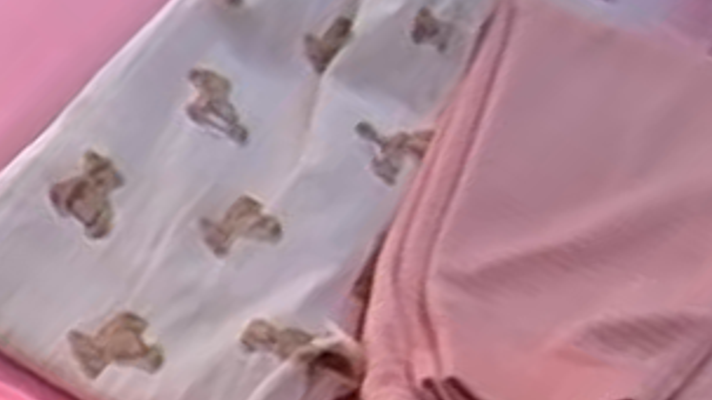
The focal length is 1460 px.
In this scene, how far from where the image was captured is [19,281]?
517 millimetres

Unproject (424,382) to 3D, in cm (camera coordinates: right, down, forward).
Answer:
(2.2, 6.1, 49.2)

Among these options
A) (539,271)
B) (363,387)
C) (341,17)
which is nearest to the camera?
(363,387)

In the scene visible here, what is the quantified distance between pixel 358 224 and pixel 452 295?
0.153 feet

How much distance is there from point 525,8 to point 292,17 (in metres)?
0.10

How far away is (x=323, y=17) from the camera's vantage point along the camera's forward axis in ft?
2.07

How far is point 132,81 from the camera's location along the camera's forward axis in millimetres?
583

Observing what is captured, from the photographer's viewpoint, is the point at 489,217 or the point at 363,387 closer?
the point at 363,387

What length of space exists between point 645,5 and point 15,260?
0.33m

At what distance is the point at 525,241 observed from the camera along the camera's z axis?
0.58 meters

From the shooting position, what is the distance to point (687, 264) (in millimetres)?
572

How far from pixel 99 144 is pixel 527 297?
17.2 centimetres

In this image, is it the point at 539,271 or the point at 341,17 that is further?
the point at 341,17

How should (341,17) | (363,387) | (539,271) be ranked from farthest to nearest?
(341,17) → (539,271) → (363,387)

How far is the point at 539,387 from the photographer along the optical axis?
0.51 meters

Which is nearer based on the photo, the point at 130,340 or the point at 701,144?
the point at 130,340

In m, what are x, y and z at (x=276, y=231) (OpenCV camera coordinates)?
(-0.030, 0.012, 0.550)

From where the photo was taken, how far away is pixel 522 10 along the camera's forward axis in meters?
0.65

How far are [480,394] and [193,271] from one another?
11.5 centimetres

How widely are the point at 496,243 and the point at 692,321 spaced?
0.08 meters

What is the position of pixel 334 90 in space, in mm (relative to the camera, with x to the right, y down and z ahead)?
(-9, -45, 608)

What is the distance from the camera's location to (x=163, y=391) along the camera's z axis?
50.2cm

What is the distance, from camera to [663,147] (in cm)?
61.8
